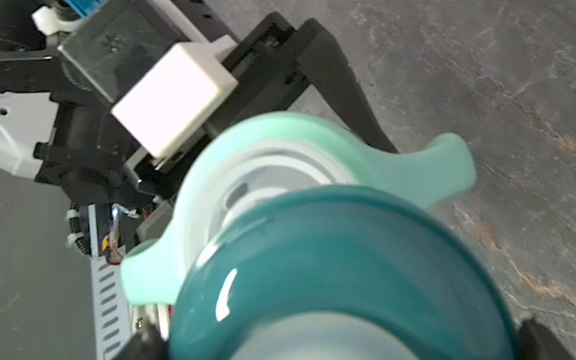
Kindly provide the distance between the surface at [532, 89] and the surface at [452, 343]. [centimeters] Roughly is fine.
41
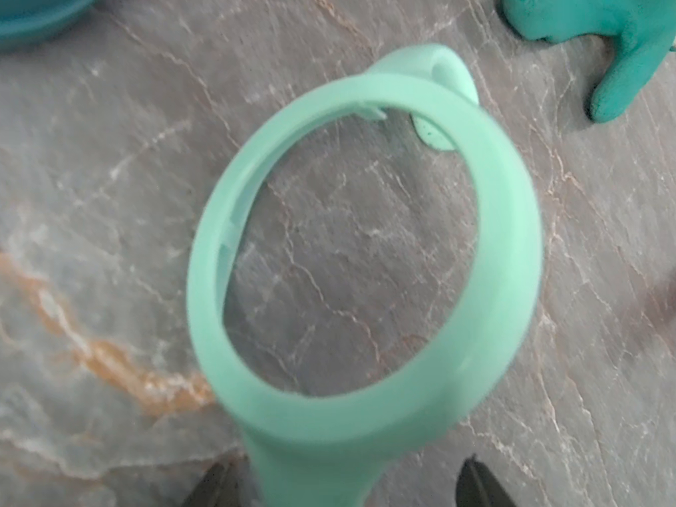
Kindly provide the distance between the surface at [176, 255] and the surface at [580, 104]. [centimeters] Roughly is fine.
21
